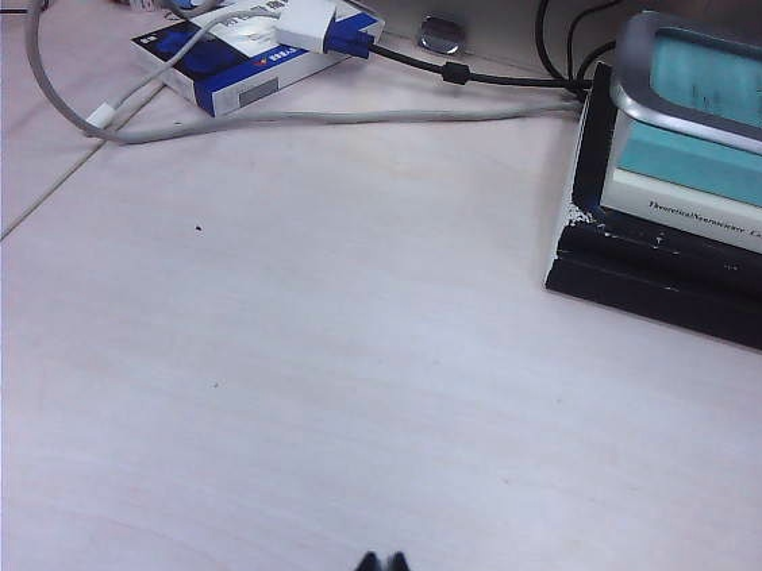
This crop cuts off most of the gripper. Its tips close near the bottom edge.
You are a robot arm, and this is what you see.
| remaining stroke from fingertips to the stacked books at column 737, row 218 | 29.2 cm |
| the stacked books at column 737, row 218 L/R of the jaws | Right |
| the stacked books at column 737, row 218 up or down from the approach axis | Down |
